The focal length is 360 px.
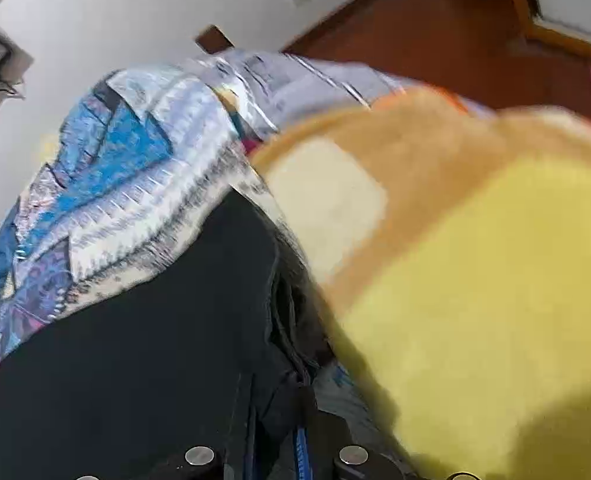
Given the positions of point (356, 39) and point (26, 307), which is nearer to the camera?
point (26, 307)

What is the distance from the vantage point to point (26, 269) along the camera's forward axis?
0.391m

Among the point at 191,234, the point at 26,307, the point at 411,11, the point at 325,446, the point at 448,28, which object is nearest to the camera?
the point at 325,446

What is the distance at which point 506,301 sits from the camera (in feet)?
0.342

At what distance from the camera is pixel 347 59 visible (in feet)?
4.606

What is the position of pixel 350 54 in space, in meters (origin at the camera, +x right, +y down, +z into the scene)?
(0.242, -0.807, 1.416)

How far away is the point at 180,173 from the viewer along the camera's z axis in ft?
1.138

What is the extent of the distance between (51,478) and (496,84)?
1.272 metres

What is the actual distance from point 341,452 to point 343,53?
1.645m

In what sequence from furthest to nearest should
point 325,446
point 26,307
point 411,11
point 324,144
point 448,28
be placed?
1. point 411,11
2. point 448,28
3. point 26,307
4. point 324,144
5. point 325,446

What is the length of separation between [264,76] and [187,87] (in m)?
0.114

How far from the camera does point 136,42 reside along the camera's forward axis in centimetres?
128.8

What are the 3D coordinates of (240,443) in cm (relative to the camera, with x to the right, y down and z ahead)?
(-1.2, 4.7, 7.5)

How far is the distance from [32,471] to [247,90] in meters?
0.417

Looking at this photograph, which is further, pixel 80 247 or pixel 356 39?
pixel 356 39

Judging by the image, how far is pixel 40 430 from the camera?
6.45 inches

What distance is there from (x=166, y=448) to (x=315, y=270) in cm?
10.7

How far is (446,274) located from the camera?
121 millimetres

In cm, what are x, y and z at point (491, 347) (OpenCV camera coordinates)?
(6.4, 3.2, 10.1)

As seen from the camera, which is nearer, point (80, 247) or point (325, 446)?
point (325, 446)

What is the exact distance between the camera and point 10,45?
3.227ft

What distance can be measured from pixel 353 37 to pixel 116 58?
3.405 ft

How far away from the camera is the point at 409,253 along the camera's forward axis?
13.3 cm
